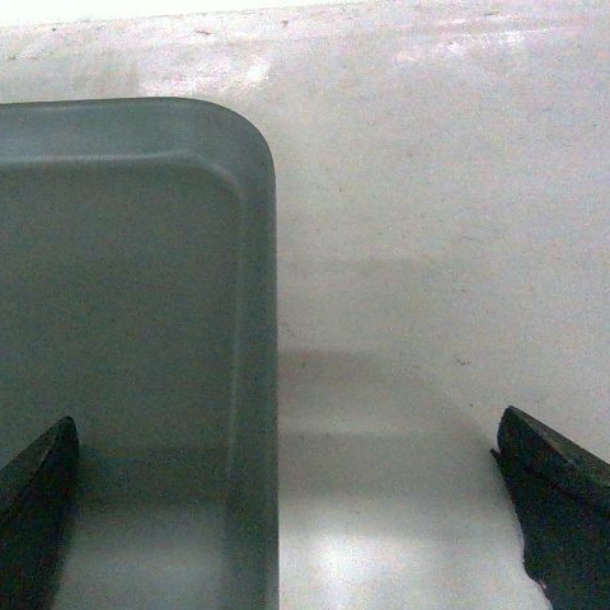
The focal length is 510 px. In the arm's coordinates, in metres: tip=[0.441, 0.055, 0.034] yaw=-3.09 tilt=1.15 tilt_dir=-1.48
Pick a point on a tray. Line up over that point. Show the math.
Tray: pixel (13, 281)
Where the gripper would land: (281, 429)
Gap right in the image ~ -0.070 m
Gap up in the image ~ 0.046 m
Image right, in the arm's axes = (cos(yaw), sin(yaw)) = (cos(-3.09), sin(-3.09)) = (-0.999, -0.052)
Image up, in the arm's axes = (-sin(yaw), cos(yaw)) = (0.052, -0.999)
Move = gap right * image right + gap up * image up = -0.070 * (-0.999, -0.052) + 0.046 * (0.052, -0.999) = (0.072, -0.042) m
New position = tip + move = (0.441, 0.055) + (0.072, -0.042) = (0.513, 0.013) m
Length of the move = sqrt(0.072**2 + (-0.042)**2) = 0.083 m
Already lined up (within 0.02 m)? 0.083 >= 0.02, so no
